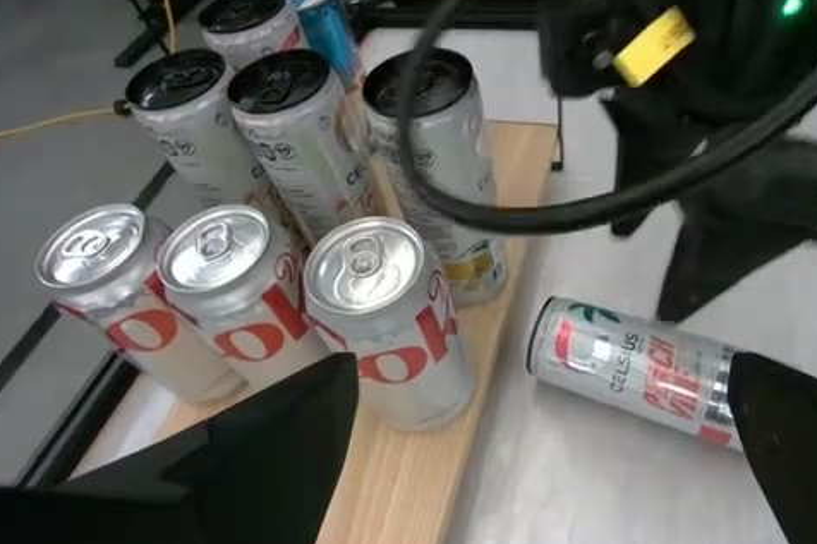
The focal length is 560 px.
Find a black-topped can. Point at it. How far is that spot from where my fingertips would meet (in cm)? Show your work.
Where the fingertips would meet: pixel (538, 375), depth ≈ 11.0 cm
Black-topped can: pixel (248, 21), depth ≈ 32.6 cm
Ahead = object depth - fingertip depth = 32.6 - 11.0 = 21.6 cm
Right of the fingertips ≈ -15.2 cm
Down from the fingertips ≈ -17.1 cm
Straight-line distance = √(ahead² + right² + down²) = √(21.6² + (-15.2)² + (-17.1)²) = 31.5 cm
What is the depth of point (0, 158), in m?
2.224
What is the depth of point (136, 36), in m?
2.688
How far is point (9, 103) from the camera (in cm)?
246.9
